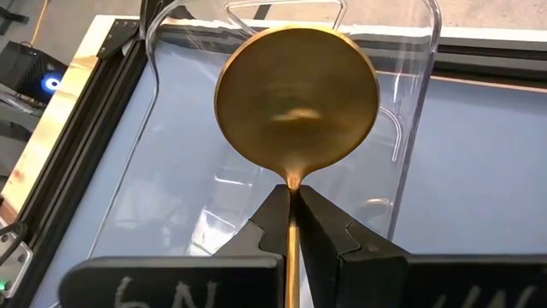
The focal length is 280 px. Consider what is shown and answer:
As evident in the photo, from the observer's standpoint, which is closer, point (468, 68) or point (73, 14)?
point (468, 68)

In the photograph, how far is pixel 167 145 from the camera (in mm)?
295

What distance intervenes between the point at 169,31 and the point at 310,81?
297mm

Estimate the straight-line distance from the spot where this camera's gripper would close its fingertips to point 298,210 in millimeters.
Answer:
14

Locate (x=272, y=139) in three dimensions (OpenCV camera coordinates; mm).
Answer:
(0, -5, 109)

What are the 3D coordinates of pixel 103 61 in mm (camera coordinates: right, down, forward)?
(-224, -120, 367)

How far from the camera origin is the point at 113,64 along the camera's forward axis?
1.196 ft

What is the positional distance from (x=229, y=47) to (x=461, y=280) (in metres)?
0.300

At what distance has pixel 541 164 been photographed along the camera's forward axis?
0.535ft

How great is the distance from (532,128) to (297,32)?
6.72 inches

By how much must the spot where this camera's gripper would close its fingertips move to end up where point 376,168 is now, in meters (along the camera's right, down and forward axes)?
(0.065, -0.007, 0.092)

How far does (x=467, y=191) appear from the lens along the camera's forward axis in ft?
0.572

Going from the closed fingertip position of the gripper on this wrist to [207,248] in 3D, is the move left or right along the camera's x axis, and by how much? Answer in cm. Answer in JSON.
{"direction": "left", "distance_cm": 6.6}

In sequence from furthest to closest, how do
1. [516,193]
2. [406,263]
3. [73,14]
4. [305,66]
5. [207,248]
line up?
[73,14] → [207,248] → [516,193] → [305,66] → [406,263]

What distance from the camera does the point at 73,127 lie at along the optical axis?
13.77 inches

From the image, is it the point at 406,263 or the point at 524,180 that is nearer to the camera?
the point at 406,263

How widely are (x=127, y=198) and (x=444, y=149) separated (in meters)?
0.298

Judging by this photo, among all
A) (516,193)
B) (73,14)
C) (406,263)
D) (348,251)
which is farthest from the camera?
(73,14)

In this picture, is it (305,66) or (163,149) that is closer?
(305,66)

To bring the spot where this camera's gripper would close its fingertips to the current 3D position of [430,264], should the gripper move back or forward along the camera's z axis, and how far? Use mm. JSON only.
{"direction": "back", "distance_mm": 74}

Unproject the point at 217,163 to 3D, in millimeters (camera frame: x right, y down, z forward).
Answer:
(-51, 11, 262)

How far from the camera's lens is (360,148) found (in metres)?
0.210

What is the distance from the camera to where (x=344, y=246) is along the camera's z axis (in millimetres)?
62

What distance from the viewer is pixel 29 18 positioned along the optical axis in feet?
9.253

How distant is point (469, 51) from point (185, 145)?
0.252 m

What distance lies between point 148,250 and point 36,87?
1637 millimetres

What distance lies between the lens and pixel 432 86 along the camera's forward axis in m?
0.202
